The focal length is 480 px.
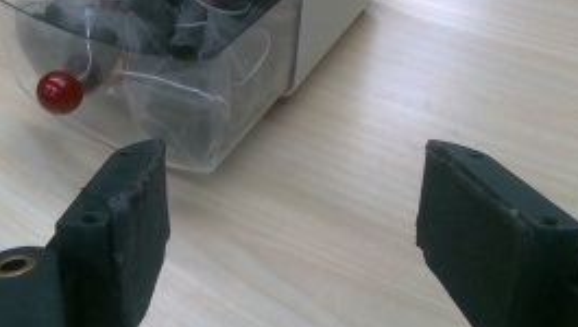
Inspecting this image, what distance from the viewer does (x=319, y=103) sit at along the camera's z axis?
27.2 centimetres

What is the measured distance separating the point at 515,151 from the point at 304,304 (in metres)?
0.146

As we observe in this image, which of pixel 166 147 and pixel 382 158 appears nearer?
pixel 166 147

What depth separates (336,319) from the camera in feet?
0.621

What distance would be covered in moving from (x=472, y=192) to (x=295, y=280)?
0.411 feet

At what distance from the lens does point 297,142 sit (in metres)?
0.250

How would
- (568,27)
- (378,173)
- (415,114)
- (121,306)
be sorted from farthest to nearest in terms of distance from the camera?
(568,27) → (415,114) → (378,173) → (121,306)

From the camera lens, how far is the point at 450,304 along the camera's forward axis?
198 millimetres

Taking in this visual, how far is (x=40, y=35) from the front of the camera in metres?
0.174

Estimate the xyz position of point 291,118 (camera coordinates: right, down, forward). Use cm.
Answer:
(0.1, -2.5, 26.2)

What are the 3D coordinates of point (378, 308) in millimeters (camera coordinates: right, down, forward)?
(35, 57, 194)

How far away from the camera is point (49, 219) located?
0.206 m

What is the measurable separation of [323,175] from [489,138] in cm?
9.7

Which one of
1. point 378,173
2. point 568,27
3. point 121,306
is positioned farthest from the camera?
point 568,27

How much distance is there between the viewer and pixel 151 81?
0.555 feet

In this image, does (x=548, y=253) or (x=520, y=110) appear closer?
(x=548, y=253)

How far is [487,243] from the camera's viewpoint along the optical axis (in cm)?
8.0

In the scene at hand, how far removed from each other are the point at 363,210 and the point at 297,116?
0.068m

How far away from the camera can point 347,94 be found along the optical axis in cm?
27.9

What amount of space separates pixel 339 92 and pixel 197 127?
0.381 feet

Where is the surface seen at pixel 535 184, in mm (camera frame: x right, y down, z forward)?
(121, 10, 245)

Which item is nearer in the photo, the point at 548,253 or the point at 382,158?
the point at 548,253

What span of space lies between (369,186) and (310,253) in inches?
1.94
